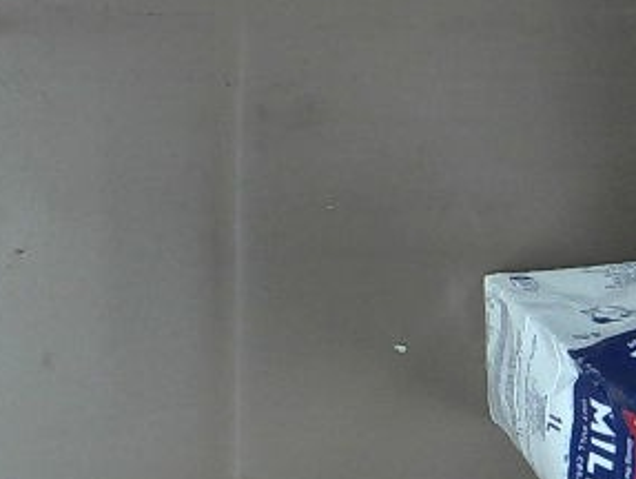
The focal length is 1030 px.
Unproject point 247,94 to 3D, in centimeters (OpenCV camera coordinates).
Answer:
(-3.1, -6.3, 44.8)

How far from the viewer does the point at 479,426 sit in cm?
49.1

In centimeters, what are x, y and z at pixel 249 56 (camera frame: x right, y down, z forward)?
(-3.0, -7.9, 44.6)

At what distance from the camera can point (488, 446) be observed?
494 millimetres

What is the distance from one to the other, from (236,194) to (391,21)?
10.0 cm

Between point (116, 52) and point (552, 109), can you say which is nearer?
point (116, 52)

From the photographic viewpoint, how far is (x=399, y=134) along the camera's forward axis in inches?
18.12

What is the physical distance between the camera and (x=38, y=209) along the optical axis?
0.45m

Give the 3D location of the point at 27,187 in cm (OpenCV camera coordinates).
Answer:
(-12.8, -2.3, 44.4)

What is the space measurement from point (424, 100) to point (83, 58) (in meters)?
0.15

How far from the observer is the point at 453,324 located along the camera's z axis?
1.576ft

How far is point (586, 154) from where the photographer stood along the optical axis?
0.47 metres

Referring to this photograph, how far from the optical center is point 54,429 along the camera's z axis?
0.47 metres

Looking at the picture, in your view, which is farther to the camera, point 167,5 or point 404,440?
point 404,440

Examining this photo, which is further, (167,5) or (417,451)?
(417,451)

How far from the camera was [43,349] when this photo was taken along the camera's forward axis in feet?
1.51

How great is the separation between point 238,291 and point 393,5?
0.14m

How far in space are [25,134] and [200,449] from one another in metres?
0.17

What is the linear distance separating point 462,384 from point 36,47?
0.805 ft

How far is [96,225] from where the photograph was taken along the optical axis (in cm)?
45.1

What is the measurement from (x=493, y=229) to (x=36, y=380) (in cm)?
21.8
